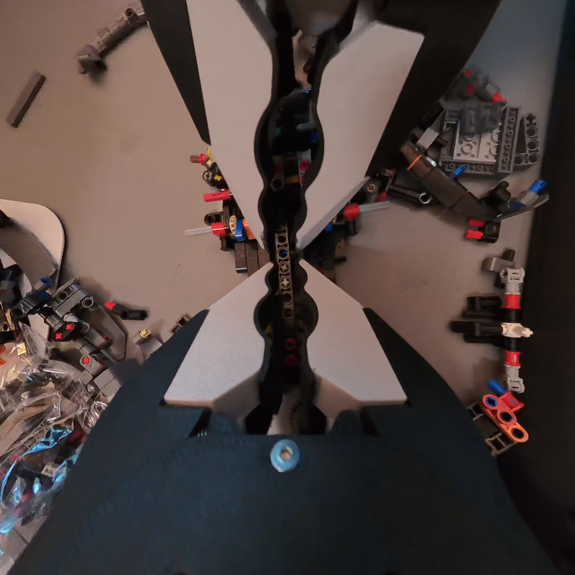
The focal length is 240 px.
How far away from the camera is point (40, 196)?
0.20 m

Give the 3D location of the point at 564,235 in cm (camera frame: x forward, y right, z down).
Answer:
(13.5, 15.6, -2.9)

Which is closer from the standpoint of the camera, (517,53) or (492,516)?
(492,516)

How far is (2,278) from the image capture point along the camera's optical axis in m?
0.18

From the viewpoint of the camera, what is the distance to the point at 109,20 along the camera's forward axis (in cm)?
19.0

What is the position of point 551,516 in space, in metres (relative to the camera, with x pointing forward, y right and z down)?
(0.129, 0.141, 0.122)

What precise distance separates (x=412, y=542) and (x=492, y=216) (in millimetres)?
167

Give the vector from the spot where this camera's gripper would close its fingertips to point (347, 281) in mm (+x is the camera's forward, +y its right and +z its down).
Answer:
(12, 40, 11)

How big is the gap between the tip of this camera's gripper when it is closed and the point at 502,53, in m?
0.19

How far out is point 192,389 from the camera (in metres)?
0.07

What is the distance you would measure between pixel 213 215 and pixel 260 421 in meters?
0.14

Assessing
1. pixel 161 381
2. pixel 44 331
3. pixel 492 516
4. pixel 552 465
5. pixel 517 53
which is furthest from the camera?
pixel 44 331

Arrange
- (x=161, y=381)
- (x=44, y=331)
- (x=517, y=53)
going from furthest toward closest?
(x=44, y=331), (x=517, y=53), (x=161, y=381)

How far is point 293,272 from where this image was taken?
0.451ft

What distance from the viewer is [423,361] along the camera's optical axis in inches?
2.90

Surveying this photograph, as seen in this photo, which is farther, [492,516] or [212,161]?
[212,161]

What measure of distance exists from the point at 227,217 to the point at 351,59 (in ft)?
0.32

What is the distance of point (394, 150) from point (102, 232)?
0.685ft

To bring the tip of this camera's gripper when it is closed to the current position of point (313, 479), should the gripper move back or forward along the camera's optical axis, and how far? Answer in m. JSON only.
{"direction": "back", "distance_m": 0.106}

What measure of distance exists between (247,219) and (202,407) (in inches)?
3.56

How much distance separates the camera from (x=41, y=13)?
0.651ft

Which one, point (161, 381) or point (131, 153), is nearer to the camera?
point (161, 381)

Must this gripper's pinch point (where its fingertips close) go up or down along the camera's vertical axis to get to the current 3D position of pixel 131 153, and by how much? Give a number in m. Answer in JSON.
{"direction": "up", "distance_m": 0.088}

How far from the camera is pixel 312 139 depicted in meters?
0.14

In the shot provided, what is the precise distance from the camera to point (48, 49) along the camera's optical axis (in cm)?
19.7

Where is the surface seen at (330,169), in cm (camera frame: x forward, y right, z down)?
(9.5, 1.7, -4.6)
